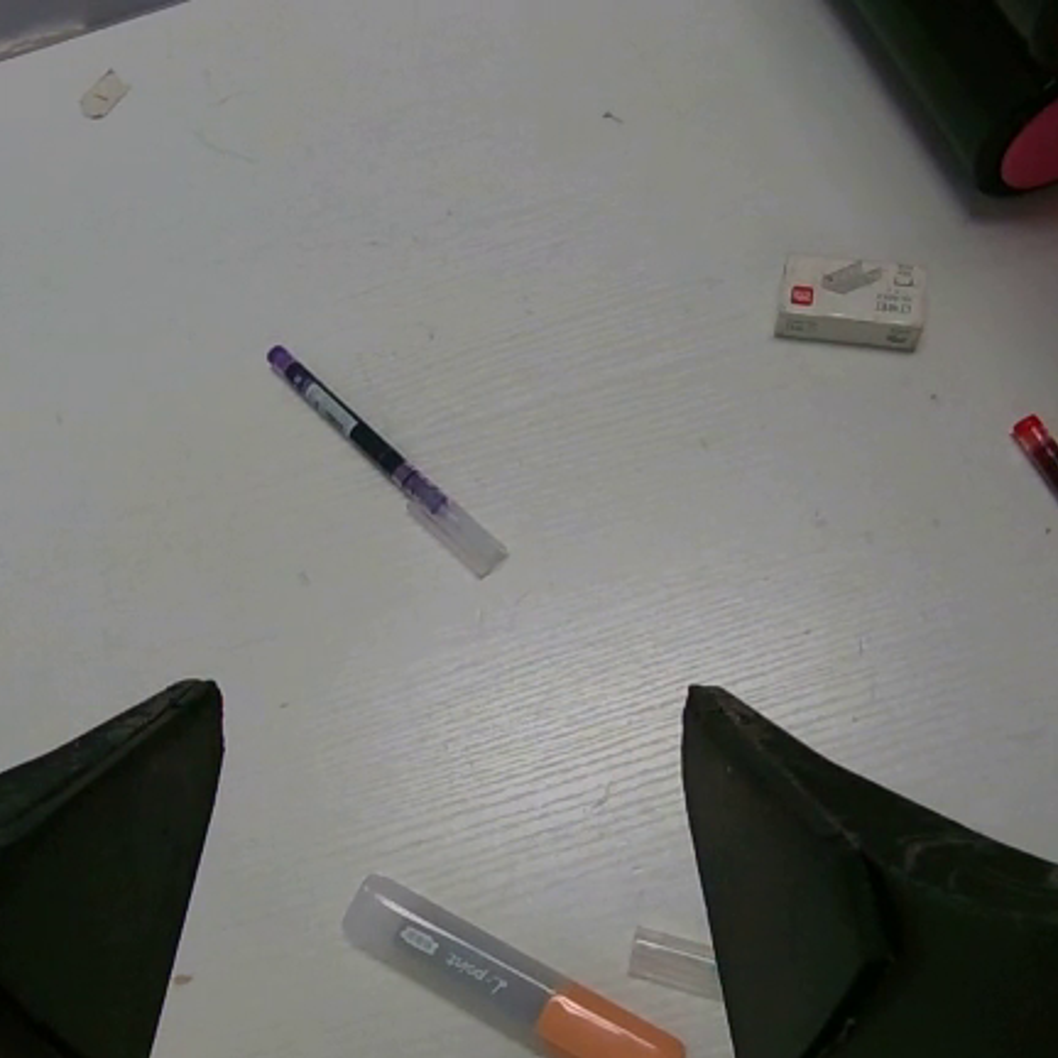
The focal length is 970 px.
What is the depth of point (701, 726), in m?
0.13
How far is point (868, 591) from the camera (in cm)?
35.0
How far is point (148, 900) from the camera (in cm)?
11.9
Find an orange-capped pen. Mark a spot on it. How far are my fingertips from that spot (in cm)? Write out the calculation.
Where the fingertips would meet: pixel (446, 705), depth ≈ 14.9 cm
Orange-capped pen: pixel (481, 973), depth ≈ 31.7 cm
Ahead = object depth - fingertip depth = 31.7 - 14.9 = 16.8 cm
Right of the fingertips ≈ 0.5 cm
Down from the fingertips ≈ 10.8 cm
Total distance = √(ahead² + right² + down²) = √(16.8² + 0.5² + 10.8²) = 20.0 cm
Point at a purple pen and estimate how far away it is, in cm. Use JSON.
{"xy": [481, 552], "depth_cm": 37.7}
